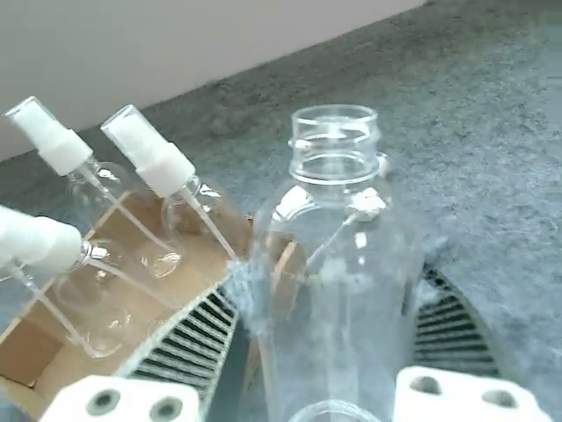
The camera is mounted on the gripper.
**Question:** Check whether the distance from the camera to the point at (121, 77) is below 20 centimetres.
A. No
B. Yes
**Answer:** A

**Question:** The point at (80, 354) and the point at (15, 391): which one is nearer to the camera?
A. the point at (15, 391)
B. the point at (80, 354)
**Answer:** A

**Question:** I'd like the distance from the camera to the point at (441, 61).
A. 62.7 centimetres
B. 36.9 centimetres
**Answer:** B

